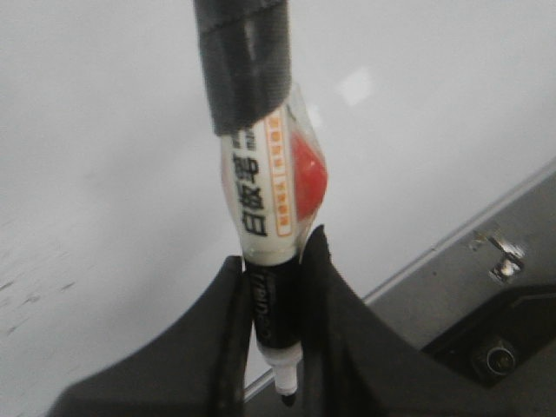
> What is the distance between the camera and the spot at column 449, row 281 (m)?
1.067 m
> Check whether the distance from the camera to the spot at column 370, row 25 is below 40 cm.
Yes
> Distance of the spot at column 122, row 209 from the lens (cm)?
23.6 cm
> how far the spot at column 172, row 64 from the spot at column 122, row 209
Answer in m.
0.086 m
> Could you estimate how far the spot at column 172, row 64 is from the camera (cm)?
20.4 cm
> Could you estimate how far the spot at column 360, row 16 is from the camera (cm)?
23.2 cm
